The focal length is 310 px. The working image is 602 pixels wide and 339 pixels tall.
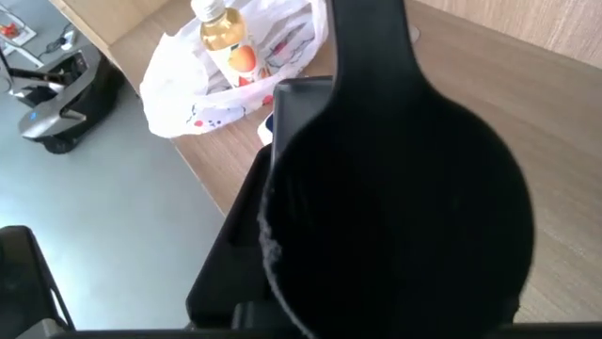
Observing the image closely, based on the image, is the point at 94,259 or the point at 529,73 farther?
the point at 94,259

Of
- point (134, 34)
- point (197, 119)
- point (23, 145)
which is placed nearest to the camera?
point (197, 119)

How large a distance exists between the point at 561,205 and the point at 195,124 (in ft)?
1.648

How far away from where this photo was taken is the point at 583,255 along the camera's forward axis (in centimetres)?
31.3

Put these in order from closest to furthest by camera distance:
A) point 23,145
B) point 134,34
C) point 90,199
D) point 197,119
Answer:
point 197,119
point 134,34
point 90,199
point 23,145

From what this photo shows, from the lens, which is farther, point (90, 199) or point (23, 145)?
point (23, 145)

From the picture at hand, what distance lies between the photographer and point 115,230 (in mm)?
1391

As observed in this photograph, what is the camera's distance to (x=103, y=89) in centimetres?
170.8

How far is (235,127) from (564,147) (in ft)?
1.510

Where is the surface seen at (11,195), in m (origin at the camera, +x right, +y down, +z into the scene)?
(-1.601, 0.143, 1.676)

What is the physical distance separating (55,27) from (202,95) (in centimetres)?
262.4

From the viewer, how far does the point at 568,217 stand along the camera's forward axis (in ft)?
1.095

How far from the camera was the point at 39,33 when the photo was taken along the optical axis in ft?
7.533

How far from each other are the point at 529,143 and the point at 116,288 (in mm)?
1447

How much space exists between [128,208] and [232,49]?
50.65 inches

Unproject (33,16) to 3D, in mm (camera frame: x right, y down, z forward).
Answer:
(-2087, -1193, 2363)

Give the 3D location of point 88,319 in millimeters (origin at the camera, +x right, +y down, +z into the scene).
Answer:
(-840, 594, 1200)

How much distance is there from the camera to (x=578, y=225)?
328 mm

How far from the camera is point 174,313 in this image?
113.8cm

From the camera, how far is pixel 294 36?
0.585m

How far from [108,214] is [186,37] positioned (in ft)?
4.081

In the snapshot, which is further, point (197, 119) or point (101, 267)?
point (101, 267)

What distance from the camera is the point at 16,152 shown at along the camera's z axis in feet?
6.118
